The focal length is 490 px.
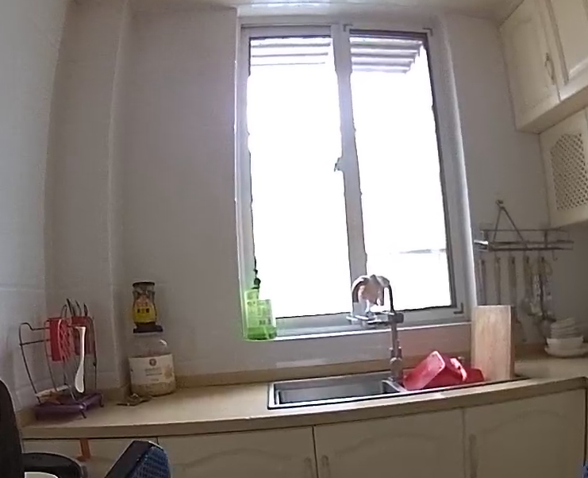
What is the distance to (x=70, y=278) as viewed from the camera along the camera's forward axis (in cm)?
168.6

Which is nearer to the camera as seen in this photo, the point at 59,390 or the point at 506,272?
the point at 59,390

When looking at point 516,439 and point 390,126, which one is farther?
point 390,126

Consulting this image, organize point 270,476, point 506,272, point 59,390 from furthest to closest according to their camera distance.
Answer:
point 506,272
point 59,390
point 270,476

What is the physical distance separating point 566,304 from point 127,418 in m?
1.76

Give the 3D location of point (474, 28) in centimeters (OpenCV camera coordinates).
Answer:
(80.0, -102.4, 215.1)

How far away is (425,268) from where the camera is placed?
6.697ft

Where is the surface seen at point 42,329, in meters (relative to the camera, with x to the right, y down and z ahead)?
(-0.888, 0.280, 1.597)

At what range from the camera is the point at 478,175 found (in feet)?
6.59

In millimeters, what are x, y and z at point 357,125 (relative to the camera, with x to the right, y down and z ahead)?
(261, -494, 2145)

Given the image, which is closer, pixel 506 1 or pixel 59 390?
pixel 59 390

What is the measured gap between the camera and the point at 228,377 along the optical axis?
5.915 ft

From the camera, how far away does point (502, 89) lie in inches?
82.43

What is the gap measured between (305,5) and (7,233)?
155.0cm

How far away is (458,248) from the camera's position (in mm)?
2030

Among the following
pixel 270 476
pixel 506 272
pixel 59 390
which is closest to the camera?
pixel 270 476

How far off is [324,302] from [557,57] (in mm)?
1335

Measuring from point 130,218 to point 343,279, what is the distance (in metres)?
0.87

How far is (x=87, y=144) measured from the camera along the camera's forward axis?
1.79m

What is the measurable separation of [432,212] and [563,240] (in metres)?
0.59

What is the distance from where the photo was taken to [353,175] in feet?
6.81

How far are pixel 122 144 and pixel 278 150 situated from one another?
0.64 meters

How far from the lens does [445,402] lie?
4.354 ft
